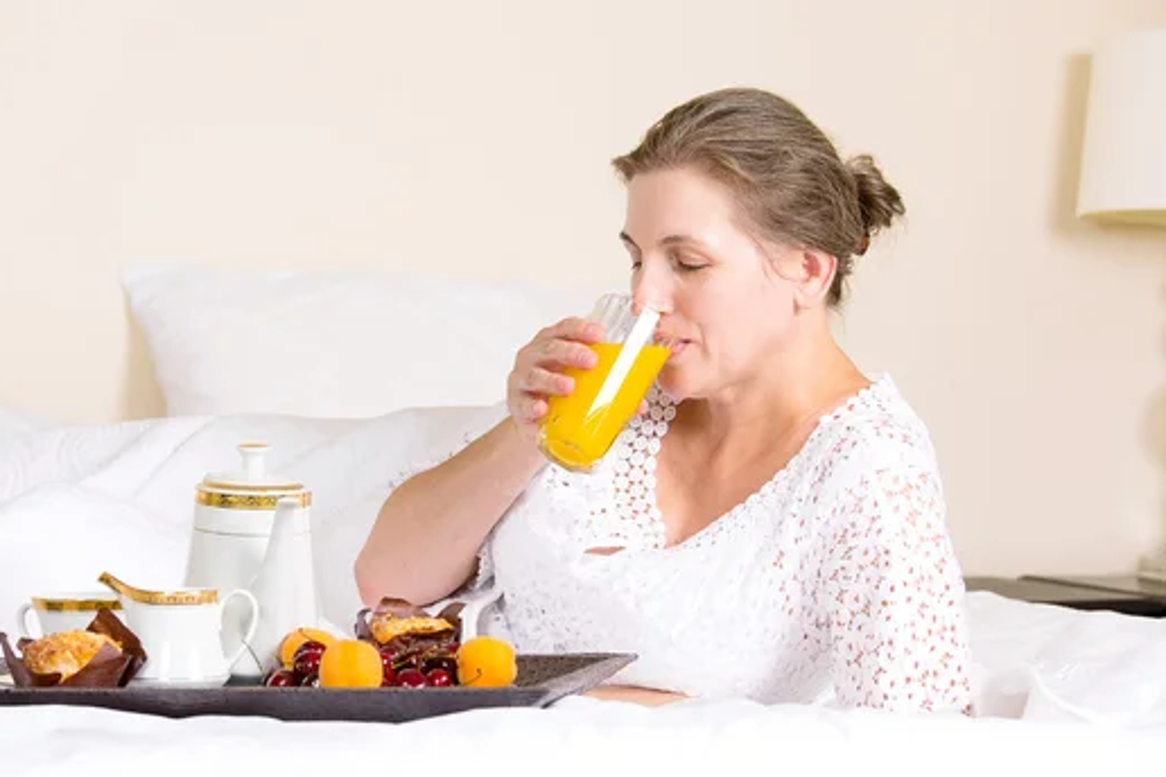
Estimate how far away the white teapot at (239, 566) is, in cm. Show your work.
Endpoints: (242, 443), (254, 677)
Physical size ≈ 18.1 cm
Size in pixels = sqrt((254 - 242)^2 + (677 - 443)^2) = 234 px
Focal length ≈ 2650 px
Distance from the camera = focal length * physical size / size in pixels = 2650 * 18.1 / 234 = 205.0 cm
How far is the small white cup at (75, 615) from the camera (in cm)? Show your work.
Endpoints: (15, 620), (120, 602)
Physical size ≈ 8.0 cm
Size in pixels = sqrt((120 - 15)^2 + (620 - 602)^2) = 107 px
Distance from the camera = focal length * physical size / size in pixels = 2650 * 8.0 / 107 = 198.1 cm
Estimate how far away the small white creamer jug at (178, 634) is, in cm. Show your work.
Endpoints: (99, 582), (257, 602)
Physical size ≈ 11.6 cm
Size in pixels = sqrt((257 - 99)^2 + (602 - 582)^2) = 159 px
Distance from the camera = focal length * physical size / size in pixels = 2650 * 11.6 / 159 = 193.3 cm
